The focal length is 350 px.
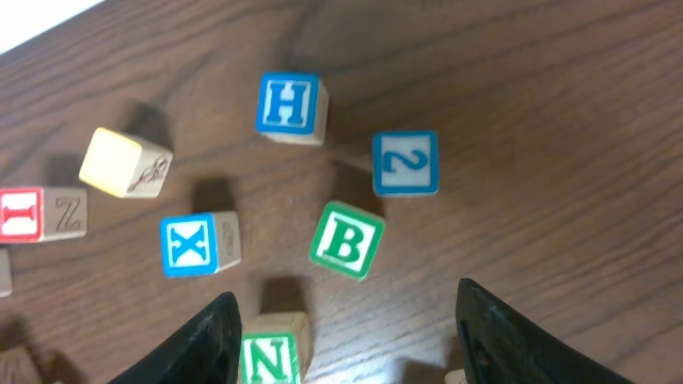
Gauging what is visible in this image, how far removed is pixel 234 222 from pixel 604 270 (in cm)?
20.2

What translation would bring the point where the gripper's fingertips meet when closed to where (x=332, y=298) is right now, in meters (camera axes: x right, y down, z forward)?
(-0.003, 0.027, 0.103)

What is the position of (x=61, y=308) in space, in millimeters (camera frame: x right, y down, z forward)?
(-178, 76, 221)

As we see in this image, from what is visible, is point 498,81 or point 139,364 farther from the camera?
point 498,81

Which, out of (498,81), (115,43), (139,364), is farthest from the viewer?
(115,43)

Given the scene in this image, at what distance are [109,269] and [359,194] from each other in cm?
16.5

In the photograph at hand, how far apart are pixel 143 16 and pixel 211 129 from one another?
89 millimetres

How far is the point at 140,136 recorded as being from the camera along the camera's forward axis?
0.714 ft

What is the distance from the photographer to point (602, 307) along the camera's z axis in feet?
0.586

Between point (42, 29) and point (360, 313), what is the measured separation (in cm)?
27.5

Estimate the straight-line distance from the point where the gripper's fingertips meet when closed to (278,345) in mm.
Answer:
91

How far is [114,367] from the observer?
0.214 m

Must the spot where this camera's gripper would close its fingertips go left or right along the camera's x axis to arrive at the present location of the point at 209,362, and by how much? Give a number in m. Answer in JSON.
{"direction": "left", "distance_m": 0.028}

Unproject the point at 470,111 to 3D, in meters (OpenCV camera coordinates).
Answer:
(0.073, -0.044, 0.191)

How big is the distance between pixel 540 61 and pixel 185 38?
8.27 inches

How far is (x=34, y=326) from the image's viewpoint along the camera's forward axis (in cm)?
22.3

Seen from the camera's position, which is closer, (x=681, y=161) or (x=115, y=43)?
(x=681, y=161)

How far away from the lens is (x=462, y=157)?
191 mm

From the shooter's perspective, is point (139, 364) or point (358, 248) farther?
point (358, 248)

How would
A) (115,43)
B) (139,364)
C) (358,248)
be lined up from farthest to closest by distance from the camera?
1. (115,43)
2. (358,248)
3. (139,364)

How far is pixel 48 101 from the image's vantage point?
22.8 centimetres

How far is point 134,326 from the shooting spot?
0.213m

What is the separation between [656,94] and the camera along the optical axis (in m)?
0.179

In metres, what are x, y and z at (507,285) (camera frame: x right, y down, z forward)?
(0.091, 0.051, 0.185)

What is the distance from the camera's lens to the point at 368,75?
7.86 inches

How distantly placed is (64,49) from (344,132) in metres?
0.196

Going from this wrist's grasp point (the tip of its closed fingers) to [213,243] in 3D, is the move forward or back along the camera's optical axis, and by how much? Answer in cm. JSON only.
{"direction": "forward", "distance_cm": 8.2}
